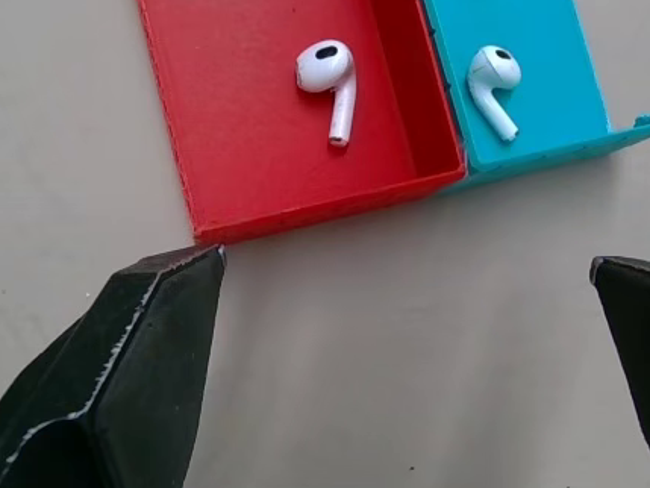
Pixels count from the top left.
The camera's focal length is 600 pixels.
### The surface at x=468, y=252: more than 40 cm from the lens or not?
no

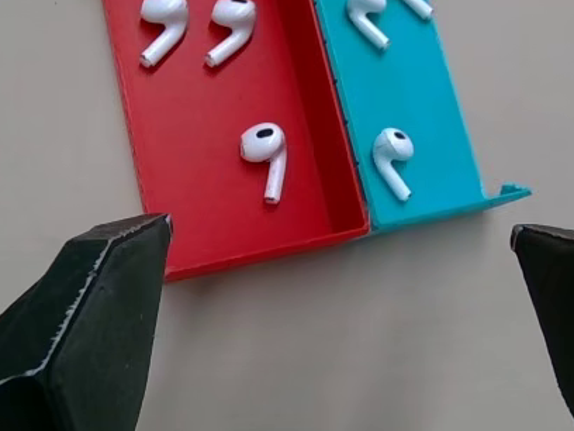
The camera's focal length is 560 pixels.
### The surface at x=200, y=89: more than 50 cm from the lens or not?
no

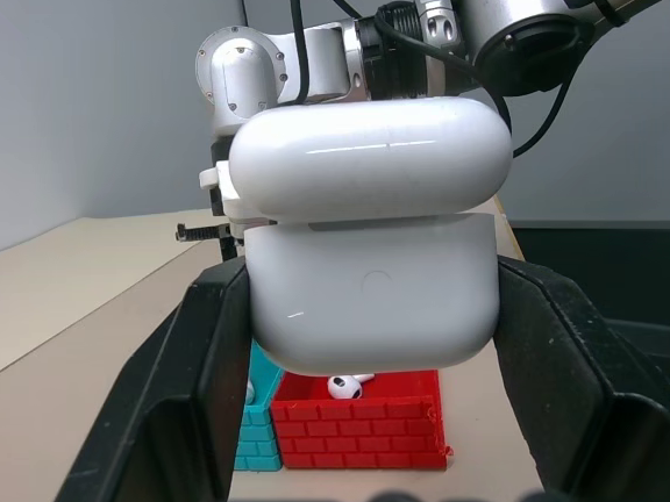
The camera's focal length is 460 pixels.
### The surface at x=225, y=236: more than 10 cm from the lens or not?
yes

